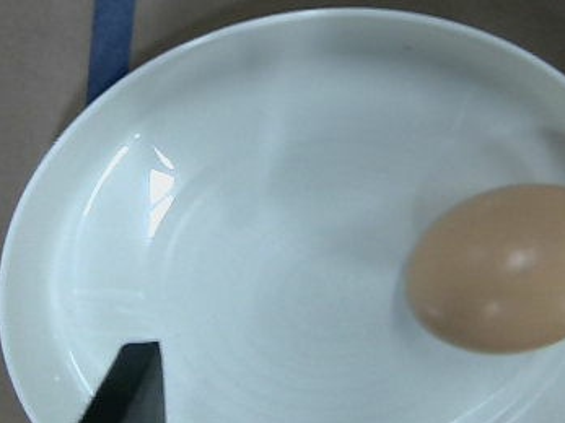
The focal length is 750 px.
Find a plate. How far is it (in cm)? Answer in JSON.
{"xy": [233, 207], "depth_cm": 21.2}
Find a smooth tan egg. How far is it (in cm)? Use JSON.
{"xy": [523, 262], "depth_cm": 20.4}
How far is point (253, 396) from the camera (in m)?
0.241
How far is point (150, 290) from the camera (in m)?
0.222
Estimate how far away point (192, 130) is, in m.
0.201
